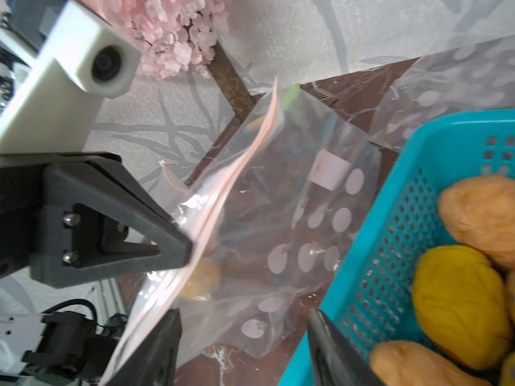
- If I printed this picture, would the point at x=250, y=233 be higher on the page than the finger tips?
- Yes.
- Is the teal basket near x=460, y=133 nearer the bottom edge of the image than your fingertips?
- No.
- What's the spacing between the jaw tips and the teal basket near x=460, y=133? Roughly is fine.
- I estimate 24 cm.
